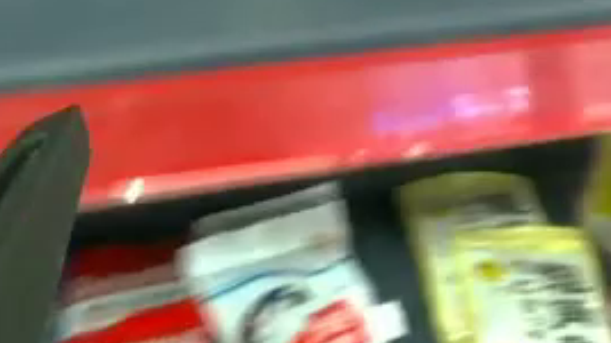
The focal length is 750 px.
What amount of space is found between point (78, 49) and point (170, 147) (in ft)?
0.160

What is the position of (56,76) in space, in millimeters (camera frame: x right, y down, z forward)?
(-85, -32, 258)

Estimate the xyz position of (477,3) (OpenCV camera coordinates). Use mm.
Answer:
(64, -63, 279)

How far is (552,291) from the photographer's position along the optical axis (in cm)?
66.1

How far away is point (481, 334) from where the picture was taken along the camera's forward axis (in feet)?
2.068

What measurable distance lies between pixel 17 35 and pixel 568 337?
0.521 meters

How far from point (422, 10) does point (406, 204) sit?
48.2cm

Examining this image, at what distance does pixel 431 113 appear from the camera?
271 mm

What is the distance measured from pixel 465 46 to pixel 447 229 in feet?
1.521

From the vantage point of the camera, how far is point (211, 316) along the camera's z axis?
62.4cm

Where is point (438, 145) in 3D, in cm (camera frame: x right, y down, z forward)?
(4.9, -0.9, 27.4)

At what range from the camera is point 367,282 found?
0.694 m

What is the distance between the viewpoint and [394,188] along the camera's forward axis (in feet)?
2.503

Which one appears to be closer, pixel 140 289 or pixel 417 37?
pixel 417 37

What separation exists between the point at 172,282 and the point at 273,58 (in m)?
0.432

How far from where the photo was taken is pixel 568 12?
274mm

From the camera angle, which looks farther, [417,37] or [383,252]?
[383,252]

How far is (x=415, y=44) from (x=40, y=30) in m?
0.137

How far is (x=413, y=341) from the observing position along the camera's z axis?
0.650 meters

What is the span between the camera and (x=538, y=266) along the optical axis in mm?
681
